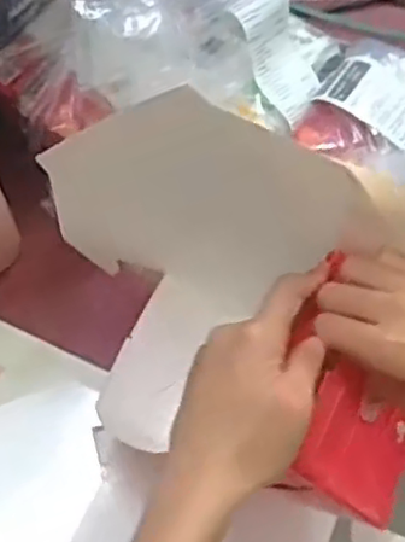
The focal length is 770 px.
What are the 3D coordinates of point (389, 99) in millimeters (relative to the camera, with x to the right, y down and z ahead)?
(152, -137, 628)

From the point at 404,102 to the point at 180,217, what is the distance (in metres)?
0.222

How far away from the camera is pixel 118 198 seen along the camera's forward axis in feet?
1.748

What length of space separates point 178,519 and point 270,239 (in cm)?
24.8

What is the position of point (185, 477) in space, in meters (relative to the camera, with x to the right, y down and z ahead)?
(-0.008, 0.097, 0.355)

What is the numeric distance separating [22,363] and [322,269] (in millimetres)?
292

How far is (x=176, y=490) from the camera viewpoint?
353 millimetres

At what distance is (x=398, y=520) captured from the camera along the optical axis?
1.299m

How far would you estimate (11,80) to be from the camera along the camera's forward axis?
644 mm

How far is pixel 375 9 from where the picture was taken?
2.646ft

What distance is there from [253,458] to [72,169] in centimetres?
25.2

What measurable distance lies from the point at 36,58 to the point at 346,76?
0.826ft

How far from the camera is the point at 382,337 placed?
0.379 meters

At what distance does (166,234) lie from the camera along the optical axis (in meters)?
0.549

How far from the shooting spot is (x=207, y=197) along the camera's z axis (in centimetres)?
53.3

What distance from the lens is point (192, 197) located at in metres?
0.533

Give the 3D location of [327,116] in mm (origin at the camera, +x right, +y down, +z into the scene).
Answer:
(101, -124, 628)
